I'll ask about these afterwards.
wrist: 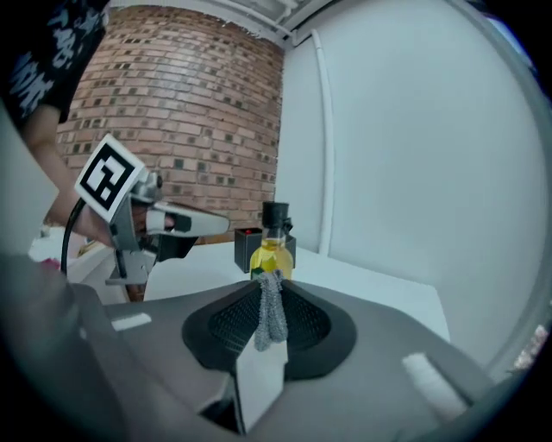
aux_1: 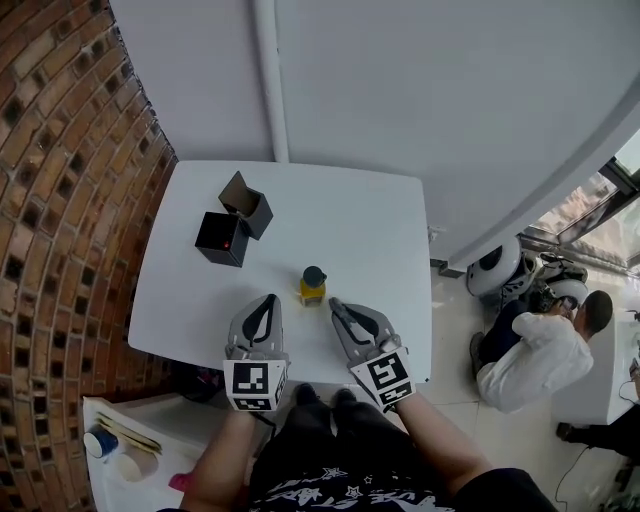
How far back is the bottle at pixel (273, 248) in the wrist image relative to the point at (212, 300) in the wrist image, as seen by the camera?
about 3.3 inches

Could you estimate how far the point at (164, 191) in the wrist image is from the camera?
about 18.5 inches

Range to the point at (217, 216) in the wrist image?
about 6.3 inches

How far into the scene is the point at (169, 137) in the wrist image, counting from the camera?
about 17.4 inches

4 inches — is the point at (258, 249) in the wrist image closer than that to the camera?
no

